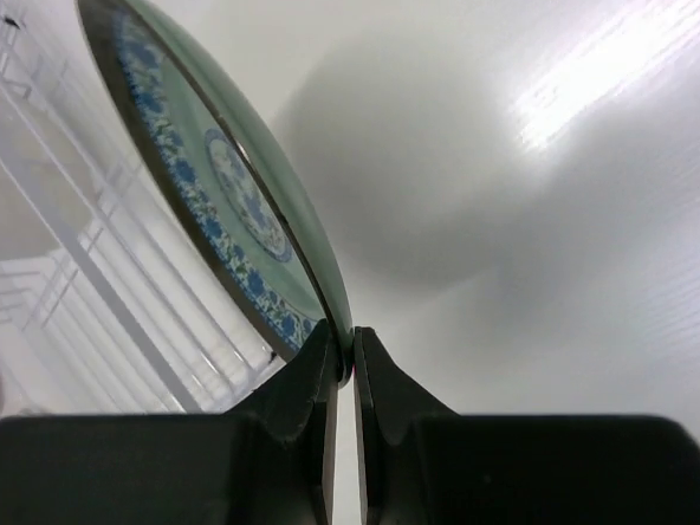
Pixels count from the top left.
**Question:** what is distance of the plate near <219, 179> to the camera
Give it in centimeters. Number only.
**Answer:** 20.0

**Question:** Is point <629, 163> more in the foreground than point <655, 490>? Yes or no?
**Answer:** No.

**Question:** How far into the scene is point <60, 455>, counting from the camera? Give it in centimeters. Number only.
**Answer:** 3.2

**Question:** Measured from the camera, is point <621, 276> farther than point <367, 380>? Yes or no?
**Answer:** Yes.

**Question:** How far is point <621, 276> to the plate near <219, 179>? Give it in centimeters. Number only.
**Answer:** 21.1

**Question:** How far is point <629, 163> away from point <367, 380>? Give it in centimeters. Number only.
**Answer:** 20.7

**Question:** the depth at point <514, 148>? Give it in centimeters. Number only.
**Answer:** 25.4

